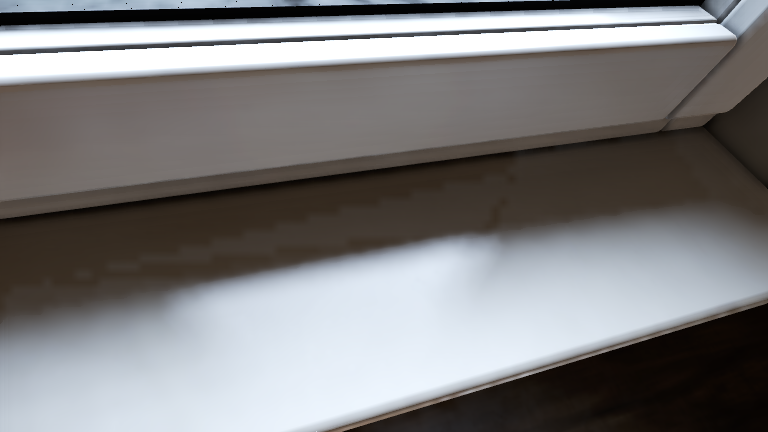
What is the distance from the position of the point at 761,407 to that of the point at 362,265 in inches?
19.79

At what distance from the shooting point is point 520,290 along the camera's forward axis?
0.697ft

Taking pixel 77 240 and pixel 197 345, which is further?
pixel 77 240

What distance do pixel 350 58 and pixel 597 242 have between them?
0.195m

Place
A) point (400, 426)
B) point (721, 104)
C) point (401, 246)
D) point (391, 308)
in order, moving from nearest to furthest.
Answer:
point (391, 308)
point (401, 246)
point (721, 104)
point (400, 426)

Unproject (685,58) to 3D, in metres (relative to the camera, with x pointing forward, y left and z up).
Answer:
(0.205, -0.170, 0.089)

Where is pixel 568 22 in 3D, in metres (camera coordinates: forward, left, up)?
(0.192, -0.098, 0.103)

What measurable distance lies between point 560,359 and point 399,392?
9.0cm

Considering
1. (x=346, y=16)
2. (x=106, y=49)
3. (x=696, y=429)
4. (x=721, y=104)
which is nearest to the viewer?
(x=106, y=49)

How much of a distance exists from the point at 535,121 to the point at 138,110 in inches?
7.95

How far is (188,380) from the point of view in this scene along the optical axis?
0.550 ft

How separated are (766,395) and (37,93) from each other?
2.185 feet

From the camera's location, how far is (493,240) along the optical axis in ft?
0.754

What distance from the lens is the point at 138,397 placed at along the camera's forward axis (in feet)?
0.531

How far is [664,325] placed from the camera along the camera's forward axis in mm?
211

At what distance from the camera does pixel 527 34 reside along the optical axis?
18.0 cm

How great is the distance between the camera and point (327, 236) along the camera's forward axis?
21.8cm

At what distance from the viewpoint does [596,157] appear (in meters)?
0.284

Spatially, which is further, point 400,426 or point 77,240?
point 400,426

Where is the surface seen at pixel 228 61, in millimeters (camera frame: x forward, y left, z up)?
(143, 61, 61)

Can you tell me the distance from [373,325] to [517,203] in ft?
0.431

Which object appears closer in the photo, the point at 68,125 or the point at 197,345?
the point at 68,125

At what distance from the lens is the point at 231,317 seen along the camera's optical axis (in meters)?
0.186
